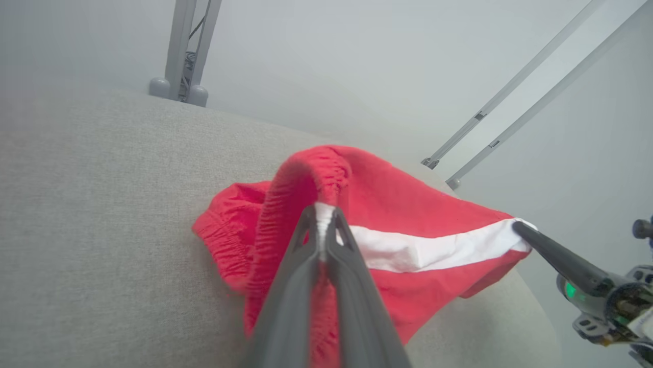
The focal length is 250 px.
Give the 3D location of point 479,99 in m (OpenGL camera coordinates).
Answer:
(0.567, 0.286, -0.924)

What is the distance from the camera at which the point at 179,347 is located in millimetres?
142

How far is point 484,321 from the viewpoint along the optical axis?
1.029 feet

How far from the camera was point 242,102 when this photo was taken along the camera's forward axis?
62.6 centimetres

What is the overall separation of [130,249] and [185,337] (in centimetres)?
6.7

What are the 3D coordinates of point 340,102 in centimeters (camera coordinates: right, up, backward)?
(4.2, 21.3, -72.3)

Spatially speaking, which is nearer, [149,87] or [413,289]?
[413,289]

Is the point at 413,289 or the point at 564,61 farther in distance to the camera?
the point at 564,61

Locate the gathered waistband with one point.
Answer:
(321, 179)

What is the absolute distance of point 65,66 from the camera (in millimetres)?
429

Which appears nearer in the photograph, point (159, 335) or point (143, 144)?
point (159, 335)

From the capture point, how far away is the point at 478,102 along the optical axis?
0.937 m

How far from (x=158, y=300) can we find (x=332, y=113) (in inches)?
26.00

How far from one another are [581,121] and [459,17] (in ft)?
1.855

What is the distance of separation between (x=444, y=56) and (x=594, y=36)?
590mm

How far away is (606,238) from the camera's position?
2.312ft

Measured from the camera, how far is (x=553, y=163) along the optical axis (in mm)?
836

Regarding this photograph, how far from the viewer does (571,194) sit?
2.576 feet
